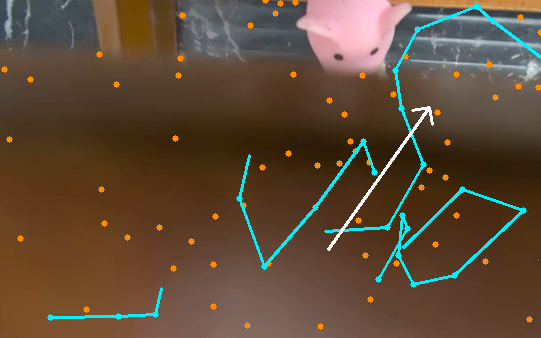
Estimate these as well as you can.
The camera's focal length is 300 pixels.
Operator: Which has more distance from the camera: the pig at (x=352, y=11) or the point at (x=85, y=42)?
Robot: point at (x=85, y=42)
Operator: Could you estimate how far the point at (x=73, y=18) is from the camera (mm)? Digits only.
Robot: 199
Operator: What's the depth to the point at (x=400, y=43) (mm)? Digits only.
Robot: 142
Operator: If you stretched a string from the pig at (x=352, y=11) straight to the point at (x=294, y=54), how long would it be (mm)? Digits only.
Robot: 84
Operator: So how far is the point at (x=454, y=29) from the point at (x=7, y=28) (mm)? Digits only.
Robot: 264
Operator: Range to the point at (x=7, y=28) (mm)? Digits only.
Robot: 215
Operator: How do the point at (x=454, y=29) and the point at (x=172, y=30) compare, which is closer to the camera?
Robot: point at (x=454, y=29)
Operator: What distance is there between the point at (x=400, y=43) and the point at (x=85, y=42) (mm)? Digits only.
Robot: 186
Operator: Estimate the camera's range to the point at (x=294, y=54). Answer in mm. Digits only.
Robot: 161
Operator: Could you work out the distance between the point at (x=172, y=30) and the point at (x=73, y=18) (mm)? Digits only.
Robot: 66
